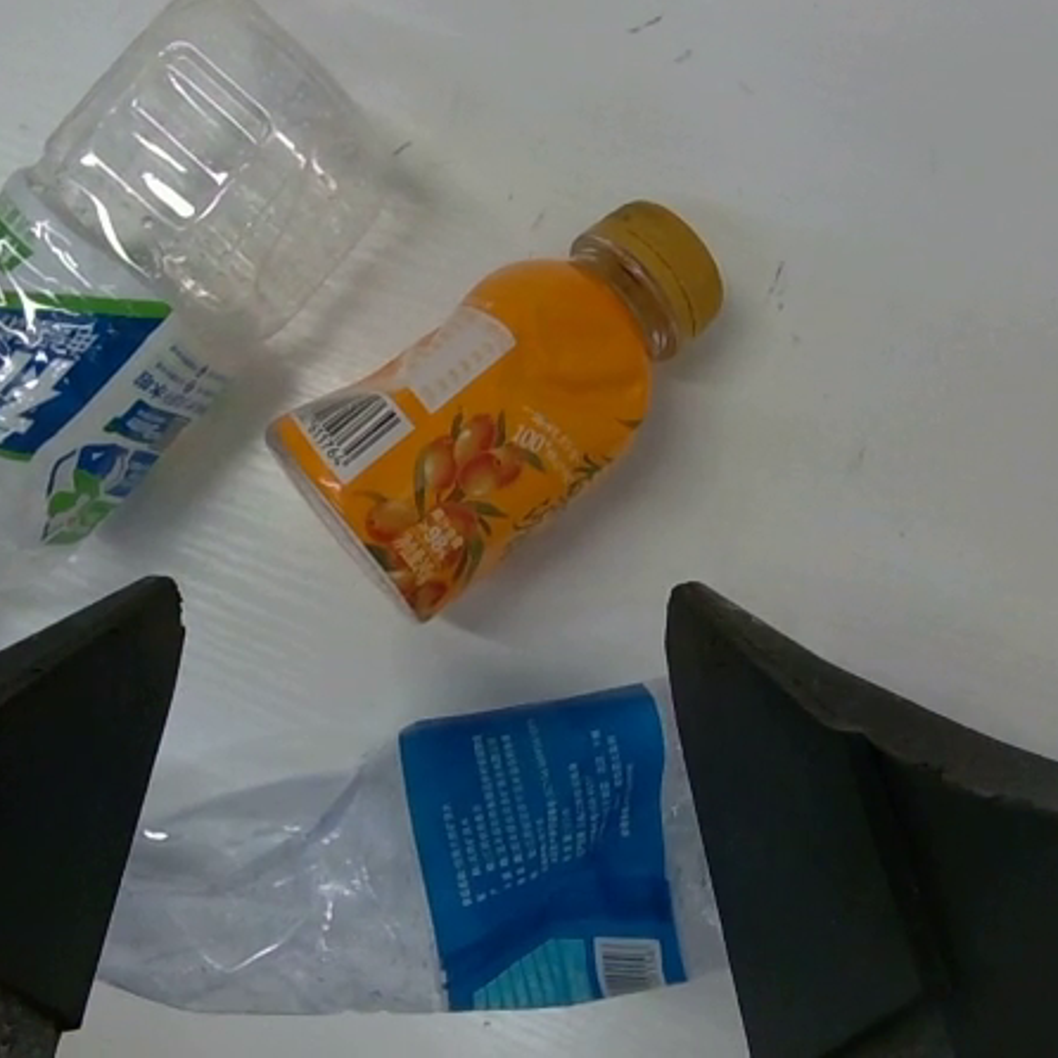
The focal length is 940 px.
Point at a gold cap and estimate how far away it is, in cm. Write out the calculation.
Location: (648, 233)
Edges: (611, 215), (717, 313)
Apparent size = √((717 - 611)² + (313 - 215)²) = 144 px
True size ≈ 3.7 cm
Depth = focal length × true size / apparent size = 940 × 3.7 / 144 = 24.2 cm
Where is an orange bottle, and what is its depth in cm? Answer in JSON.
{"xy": [447, 454], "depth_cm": 20.6}
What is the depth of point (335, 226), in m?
0.252
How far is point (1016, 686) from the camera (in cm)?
25.8
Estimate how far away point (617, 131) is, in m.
0.273
